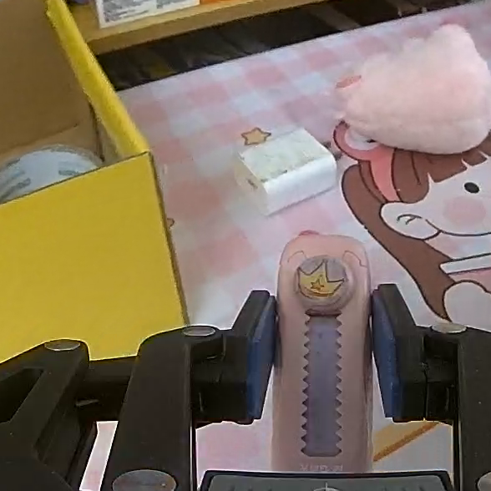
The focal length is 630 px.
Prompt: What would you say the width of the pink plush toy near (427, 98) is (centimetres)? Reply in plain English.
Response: The width across the pink plush toy near (427, 98) works out to 9.8 cm.

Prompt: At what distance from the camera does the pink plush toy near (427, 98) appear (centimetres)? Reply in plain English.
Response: Along the camera's viewing axis, the pink plush toy near (427, 98) is 38.9 cm out.

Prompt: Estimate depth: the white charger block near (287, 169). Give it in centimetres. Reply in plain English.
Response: The white charger block near (287, 169) has a depth from the camera of 37.1 cm.

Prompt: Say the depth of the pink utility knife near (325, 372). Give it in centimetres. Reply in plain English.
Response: The camera is separated from the pink utility knife near (325, 372) by 12.9 cm.

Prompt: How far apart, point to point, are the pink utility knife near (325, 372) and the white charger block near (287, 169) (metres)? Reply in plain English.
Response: Measured in 3D, the distance from the pink utility knife near (325, 372) to the white charger block near (287, 169) is 0.247 m.

